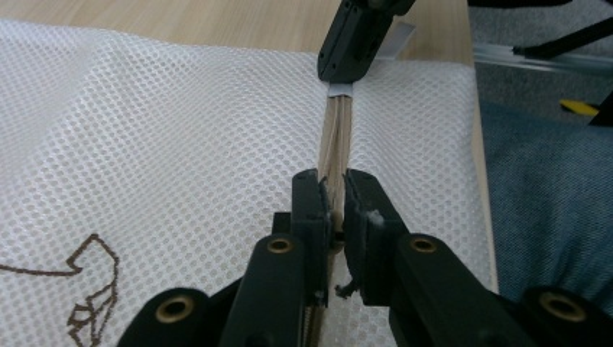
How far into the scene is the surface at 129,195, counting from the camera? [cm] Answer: Its depth is about 14.5 centimetres.
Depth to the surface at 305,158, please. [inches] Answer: 5.8 inches.
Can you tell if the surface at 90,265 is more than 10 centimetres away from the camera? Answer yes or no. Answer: Yes
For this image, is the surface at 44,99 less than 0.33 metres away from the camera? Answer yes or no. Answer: Yes
